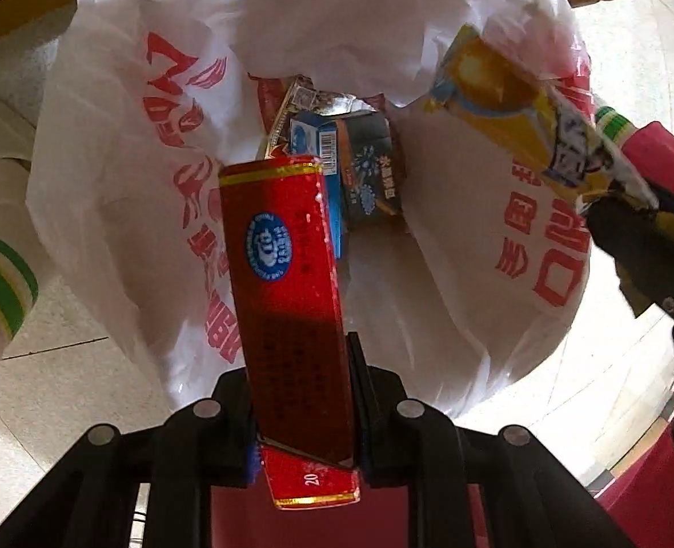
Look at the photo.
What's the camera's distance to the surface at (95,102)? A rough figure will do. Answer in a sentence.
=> Looking through the camera, the surface at (95,102) is about 8 centimeters away.
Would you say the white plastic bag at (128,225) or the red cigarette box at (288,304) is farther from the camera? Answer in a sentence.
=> Comparing how far the white plastic bag at (128,225) and the red cigarette box at (288,304) are from the camera, the farther is the white plastic bag.
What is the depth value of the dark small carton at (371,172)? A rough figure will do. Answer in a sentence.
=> The dark small carton at (371,172) appears at a camera distance of 29 centimeters.
